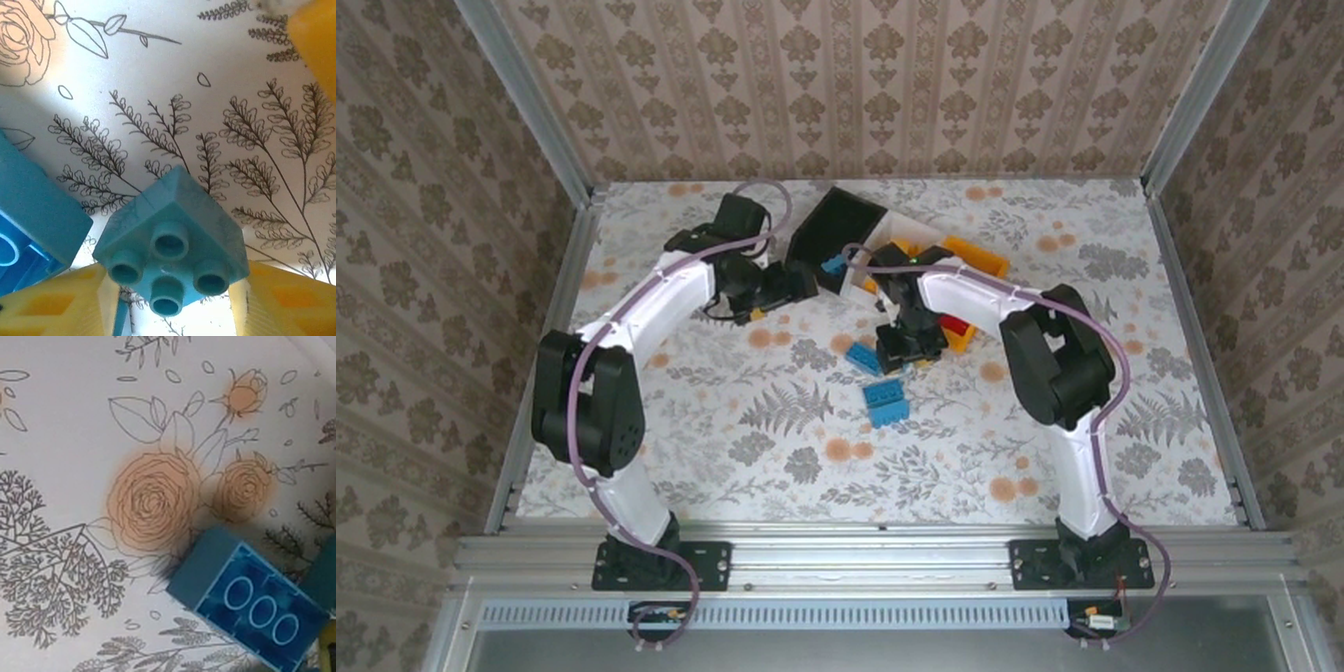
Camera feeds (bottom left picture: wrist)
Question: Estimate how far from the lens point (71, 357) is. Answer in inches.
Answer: 8 in

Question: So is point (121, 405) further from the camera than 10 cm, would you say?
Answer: Yep

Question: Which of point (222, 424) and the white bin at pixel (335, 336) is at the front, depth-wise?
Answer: The white bin at pixel (335, 336)

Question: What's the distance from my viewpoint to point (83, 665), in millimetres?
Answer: 238 mm

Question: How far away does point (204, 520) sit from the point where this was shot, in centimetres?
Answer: 25 cm

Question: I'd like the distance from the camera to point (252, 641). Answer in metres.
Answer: 0.25 m

